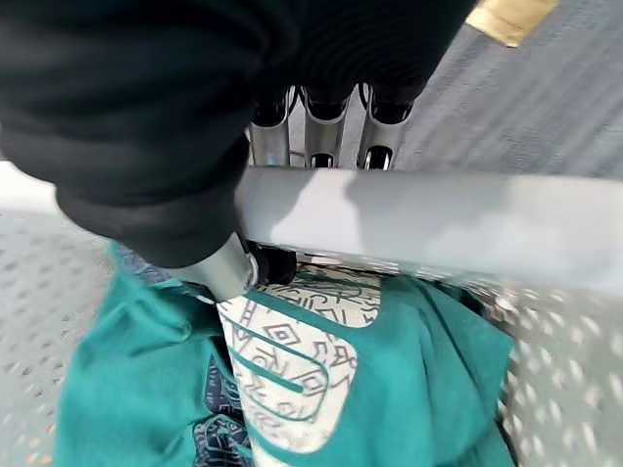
how far between the spot at (81, 131) and the spot at (570, 211)
A: 9.4 cm
B: 15.1 cm

A

What's the as-the-crow-flies distance from the spot at (307, 220) to the spot at (445, 255)?
A: 3.7 cm
B: 2.3 cm

A

How far away from the viewer does the spot at (307, 220) sit?
A: 2.8 cm
B: 6.0 cm
C: 4.1 cm
D: 8.8 cm

D

